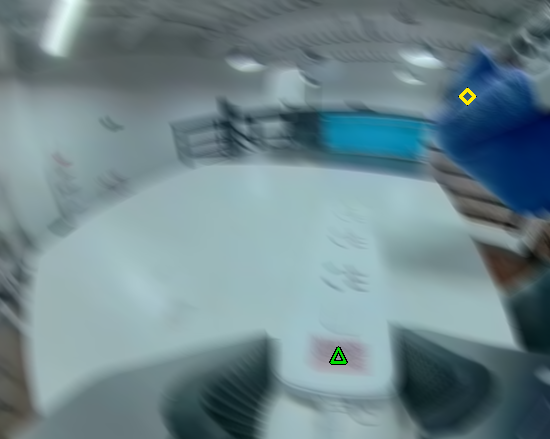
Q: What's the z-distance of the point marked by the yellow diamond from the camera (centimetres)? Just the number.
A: 7.4
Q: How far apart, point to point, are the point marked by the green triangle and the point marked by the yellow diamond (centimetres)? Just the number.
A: 19.3
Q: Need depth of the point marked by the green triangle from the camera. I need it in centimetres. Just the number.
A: 7.8
